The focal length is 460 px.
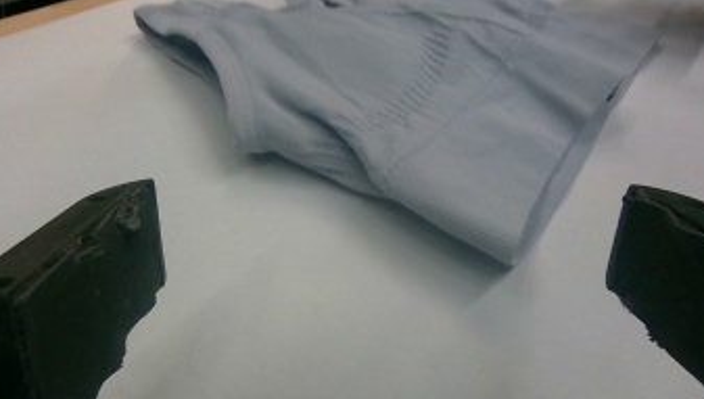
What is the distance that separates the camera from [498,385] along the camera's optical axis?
0.509 feet

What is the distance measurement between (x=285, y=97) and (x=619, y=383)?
0.179m

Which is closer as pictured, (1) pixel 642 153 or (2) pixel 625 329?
(2) pixel 625 329

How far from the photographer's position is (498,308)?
0.581 feet

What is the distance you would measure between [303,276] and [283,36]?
0.471 ft

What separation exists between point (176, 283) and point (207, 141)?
9.7cm

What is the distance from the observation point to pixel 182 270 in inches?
7.43

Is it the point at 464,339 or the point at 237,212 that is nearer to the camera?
the point at 464,339

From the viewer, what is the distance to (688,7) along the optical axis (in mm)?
401

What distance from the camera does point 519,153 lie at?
0.758ft

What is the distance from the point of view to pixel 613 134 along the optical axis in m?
0.261

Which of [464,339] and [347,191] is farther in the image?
[347,191]

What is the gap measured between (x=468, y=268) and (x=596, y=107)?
0.418 ft

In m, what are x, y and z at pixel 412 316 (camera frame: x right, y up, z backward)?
(0.023, -0.044, -0.174)

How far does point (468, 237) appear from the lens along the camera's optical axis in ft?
0.576

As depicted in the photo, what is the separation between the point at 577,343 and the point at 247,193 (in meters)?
0.155

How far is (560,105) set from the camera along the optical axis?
24.8 cm

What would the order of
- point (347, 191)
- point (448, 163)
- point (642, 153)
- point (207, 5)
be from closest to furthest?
point (448, 163)
point (347, 191)
point (642, 153)
point (207, 5)

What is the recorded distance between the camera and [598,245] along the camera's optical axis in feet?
0.655

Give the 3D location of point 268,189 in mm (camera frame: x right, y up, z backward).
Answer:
(-42, 5, -225)

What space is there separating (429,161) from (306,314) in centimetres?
8.4

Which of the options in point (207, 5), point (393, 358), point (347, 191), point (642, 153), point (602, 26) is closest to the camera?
point (393, 358)

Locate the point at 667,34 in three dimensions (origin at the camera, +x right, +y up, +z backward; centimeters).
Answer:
(25.1, 13.1, -35.8)
